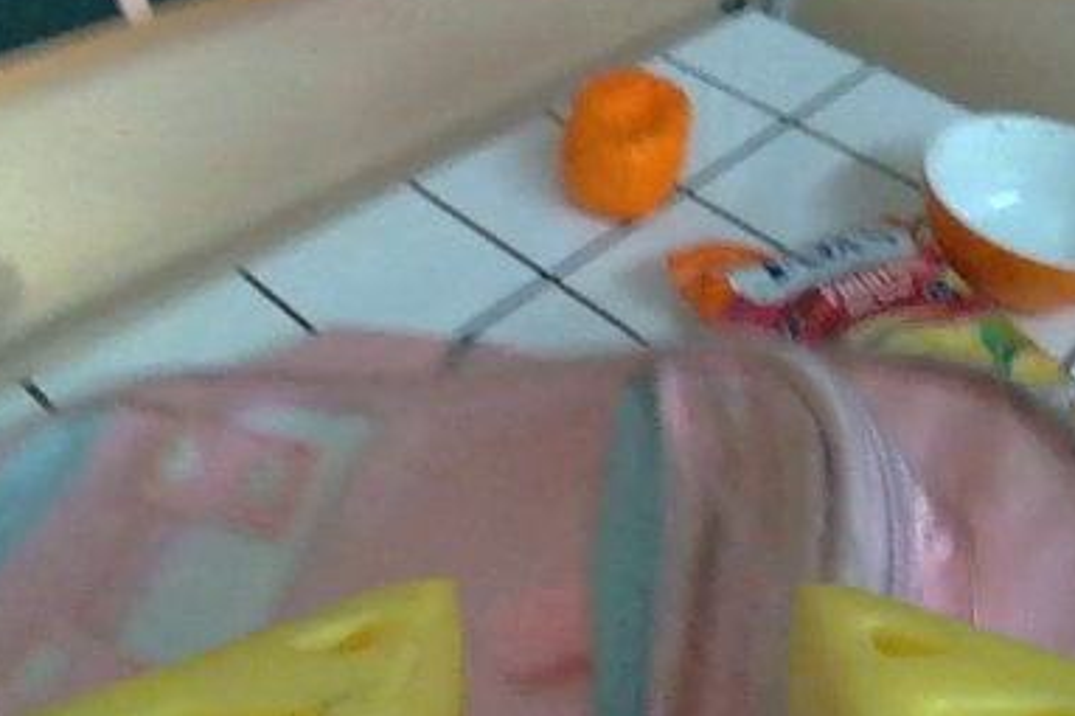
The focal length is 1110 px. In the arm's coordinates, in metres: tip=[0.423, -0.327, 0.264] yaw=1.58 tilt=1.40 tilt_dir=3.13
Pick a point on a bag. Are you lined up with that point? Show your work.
Bag: pixel (231, 501)
Spot straight below the gripper: below the picture
Error right in the picture ≈ -0.115 m
Error up in the picture ≈ 0.208 m
Picture right, in the arm's axes = (cos(yaw), sin(yaw)) = (cos(1.58), sin(1.58)) = (-0.009, 1.000)
Picture up, in the arm's axes = (-sin(yaw), cos(yaw)) = (-1.000, -0.009)
Move = error right × picture right + error up × picture up = -0.115 × (-0.009, 1.000) + 0.208 × (-1.000, -0.009) = (-0.207, -0.117) m
New position = tip + move = (0.423, -0.327) + (-0.207, -0.117) = (0.216, -0.444) m
Distance to move = √((-0.207)² + (-0.117)²) = 0.238 m
Lined up (within 0.02 m)? 0.238 ≥ 0.02, so no
